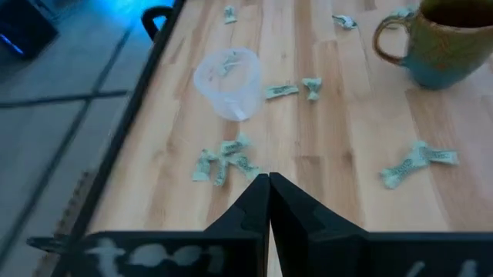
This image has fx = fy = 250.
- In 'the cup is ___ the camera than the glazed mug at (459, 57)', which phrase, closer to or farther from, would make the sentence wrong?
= closer to
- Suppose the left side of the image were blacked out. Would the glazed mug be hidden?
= no
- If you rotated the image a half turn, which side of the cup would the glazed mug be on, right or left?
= left
